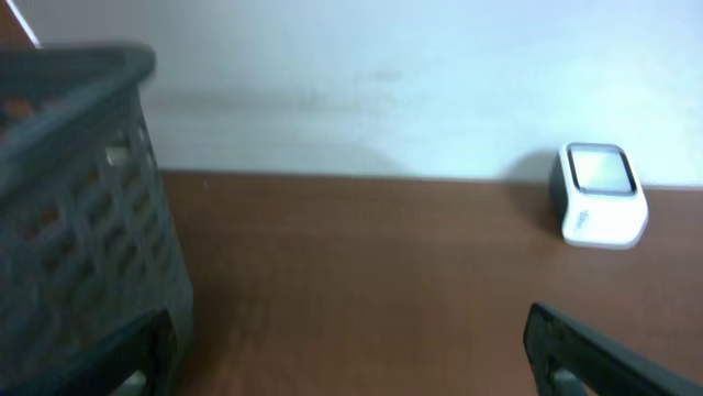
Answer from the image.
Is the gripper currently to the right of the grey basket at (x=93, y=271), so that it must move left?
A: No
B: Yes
B
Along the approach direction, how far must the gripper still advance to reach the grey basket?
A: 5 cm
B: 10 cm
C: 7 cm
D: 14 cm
B
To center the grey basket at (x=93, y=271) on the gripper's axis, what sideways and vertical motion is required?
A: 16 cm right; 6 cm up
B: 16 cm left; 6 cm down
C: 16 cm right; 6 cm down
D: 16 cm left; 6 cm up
B
